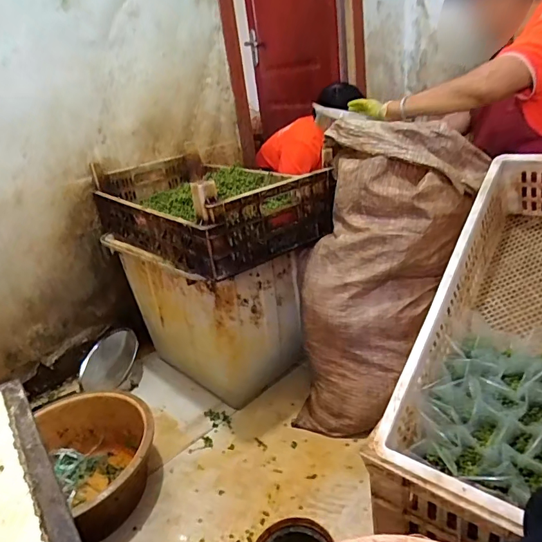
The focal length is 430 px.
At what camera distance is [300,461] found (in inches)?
38.90

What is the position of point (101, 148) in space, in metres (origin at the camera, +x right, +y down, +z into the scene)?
(-0.499, -0.361, 1.262)

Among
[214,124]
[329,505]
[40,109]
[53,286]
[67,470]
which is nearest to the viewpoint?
[329,505]

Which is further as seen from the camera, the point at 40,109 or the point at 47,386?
the point at 47,386

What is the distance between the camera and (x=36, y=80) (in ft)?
3.587

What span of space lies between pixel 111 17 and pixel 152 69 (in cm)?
16.7

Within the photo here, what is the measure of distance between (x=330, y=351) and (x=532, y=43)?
864 millimetres

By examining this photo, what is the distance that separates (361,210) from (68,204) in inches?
33.44

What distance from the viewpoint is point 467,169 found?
2.925 feet

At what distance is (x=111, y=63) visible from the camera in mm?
1216

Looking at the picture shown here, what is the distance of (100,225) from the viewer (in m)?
1.328

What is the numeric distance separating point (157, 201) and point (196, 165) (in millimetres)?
197

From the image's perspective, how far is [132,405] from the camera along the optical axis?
1076 mm

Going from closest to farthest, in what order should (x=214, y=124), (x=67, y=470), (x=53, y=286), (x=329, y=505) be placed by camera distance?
(x=329, y=505) < (x=67, y=470) < (x=53, y=286) < (x=214, y=124)

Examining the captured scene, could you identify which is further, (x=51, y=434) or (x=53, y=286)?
(x=53, y=286)

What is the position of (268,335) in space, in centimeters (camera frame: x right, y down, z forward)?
(-0.8, 17.1, 114.7)

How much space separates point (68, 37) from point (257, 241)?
0.784 metres

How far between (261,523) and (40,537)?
0.568 metres

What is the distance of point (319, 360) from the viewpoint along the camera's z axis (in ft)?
3.458

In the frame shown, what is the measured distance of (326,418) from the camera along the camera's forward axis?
1.047 metres

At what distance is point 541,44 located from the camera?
101.3 centimetres

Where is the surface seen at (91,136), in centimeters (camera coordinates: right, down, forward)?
(-51.2, -38.3, 122.5)

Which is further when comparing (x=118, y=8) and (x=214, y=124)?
(x=214, y=124)
